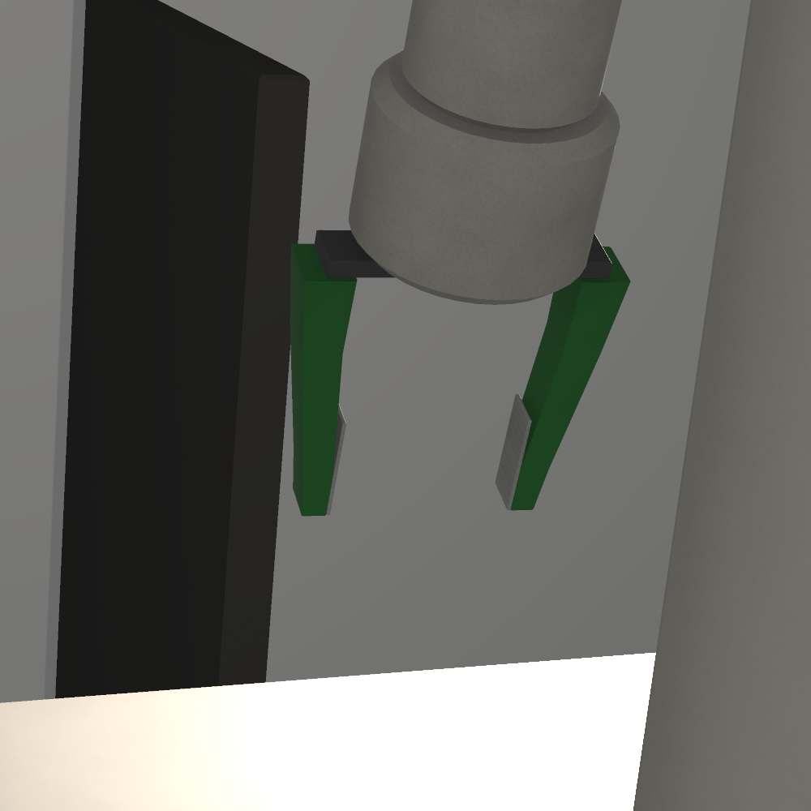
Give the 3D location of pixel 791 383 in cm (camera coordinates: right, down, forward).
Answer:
(4.8, -0.3, 27.3)

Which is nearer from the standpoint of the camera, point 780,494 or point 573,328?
point 780,494

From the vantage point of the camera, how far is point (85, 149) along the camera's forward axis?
271.8cm

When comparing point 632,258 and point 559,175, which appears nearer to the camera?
point 559,175

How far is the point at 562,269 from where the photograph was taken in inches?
24.65

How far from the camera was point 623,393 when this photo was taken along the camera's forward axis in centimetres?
324.7

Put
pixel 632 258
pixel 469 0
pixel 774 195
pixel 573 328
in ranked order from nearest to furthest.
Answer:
1. pixel 774 195
2. pixel 469 0
3. pixel 573 328
4. pixel 632 258

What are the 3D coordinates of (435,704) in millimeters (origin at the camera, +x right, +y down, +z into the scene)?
(16, 156, 1146)

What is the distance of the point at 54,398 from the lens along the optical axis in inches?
115.41

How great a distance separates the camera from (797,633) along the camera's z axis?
280mm

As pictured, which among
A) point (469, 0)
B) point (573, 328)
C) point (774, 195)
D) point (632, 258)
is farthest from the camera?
point (632, 258)

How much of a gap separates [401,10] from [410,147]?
2386mm

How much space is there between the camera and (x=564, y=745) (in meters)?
1.111

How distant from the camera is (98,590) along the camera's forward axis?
8.913 feet

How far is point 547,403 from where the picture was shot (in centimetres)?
68.5

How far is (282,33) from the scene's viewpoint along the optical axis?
2.893 m

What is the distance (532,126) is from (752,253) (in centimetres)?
32.6

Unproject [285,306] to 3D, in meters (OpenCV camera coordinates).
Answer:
(-0.118, -0.096, 2.144)

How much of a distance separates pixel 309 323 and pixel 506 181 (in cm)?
8.1

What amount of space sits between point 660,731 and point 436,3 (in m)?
0.324

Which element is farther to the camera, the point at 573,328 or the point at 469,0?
the point at 573,328

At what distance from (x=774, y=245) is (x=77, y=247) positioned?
2.550m

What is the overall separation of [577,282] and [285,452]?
7.968ft
